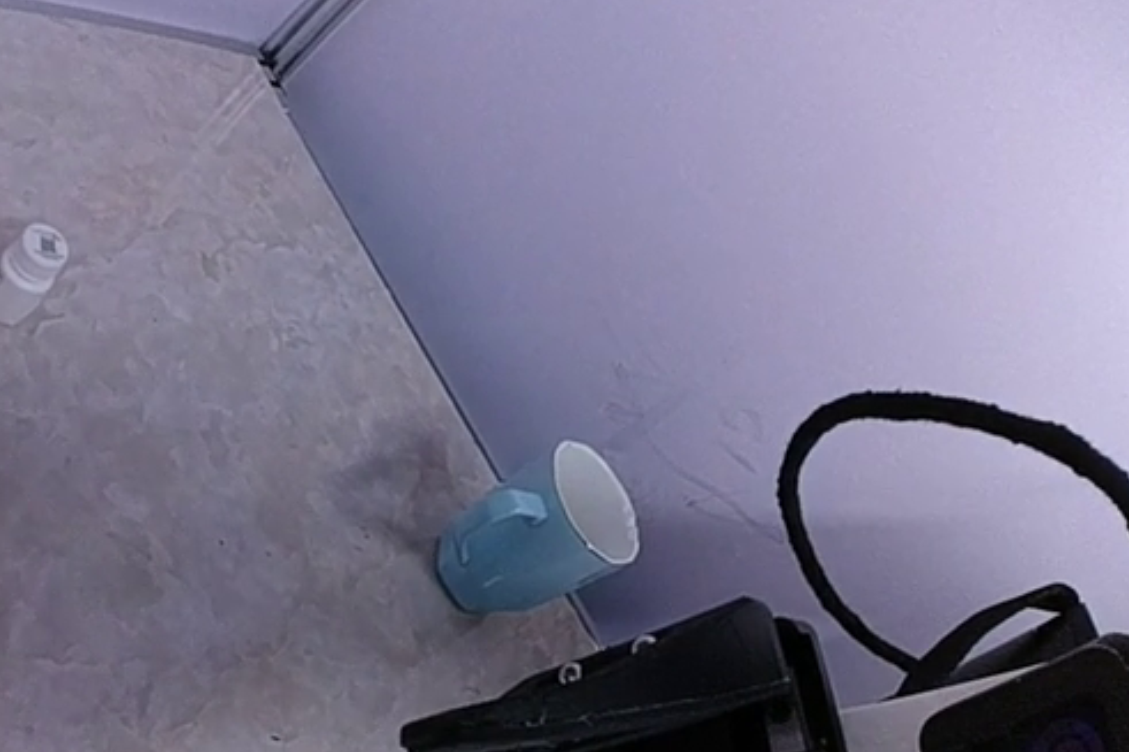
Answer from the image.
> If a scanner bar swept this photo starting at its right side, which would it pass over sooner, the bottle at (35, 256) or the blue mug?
The blue mug.
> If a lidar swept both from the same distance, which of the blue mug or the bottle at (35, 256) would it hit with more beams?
The blue mug.
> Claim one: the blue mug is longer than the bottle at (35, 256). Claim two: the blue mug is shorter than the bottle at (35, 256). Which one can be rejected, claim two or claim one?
Claim two.
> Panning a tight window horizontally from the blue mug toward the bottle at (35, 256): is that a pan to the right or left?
Left.
